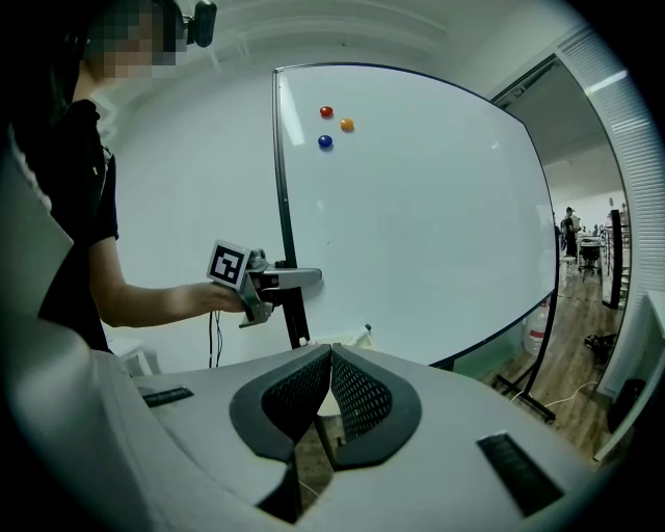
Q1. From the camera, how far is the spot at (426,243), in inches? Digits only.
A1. 11.2

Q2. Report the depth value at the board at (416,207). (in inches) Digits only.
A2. 11.1

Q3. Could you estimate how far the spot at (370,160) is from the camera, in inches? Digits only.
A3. 10.8

